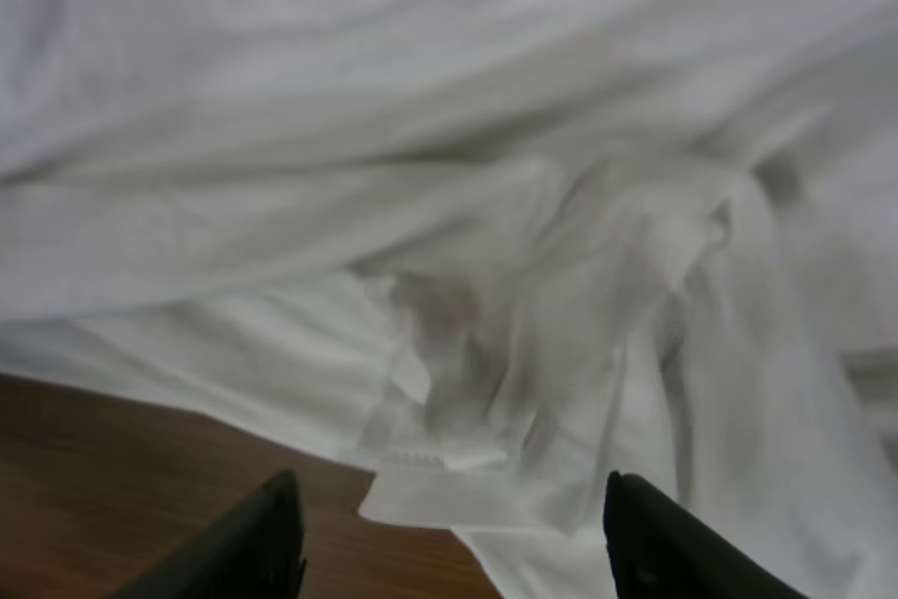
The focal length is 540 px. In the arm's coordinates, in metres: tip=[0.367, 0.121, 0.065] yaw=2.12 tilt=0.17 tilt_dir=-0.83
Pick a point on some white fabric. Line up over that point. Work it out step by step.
White fabric: pixel (498, 242)
Going straight down, the gripper lands at: (509, 300)
Gap right in the picture ≈ -0.004 m
Gap up in the picture ≈ 0.019 m
Picture right, in the arm's axes = (cos(yaw), sin(yaw)) = (cos(2.12), sin(2.12)) = (-0.522, 0.853)
Picture up, in the arm's axes = (-sin(yaw), cos(yaw)) = (-0.853, -0.522)
Move = gap right * picture right + gap up * picture up = -0.004 * (-0.522, 0.853) + 0.019 * (-0.853, -0.522) = (-0.014, -0.013) m
New position = tip + move = (0.367, 0.121) + (-0.014, -0.013) = (0.353, 0.108) m
Distance to move = sqrt((-0.014)^2 + (-0.013)^2) = 0.019 m
Lined up to begin with (within 0.02 m)? 0.019 < 0.02, so yes
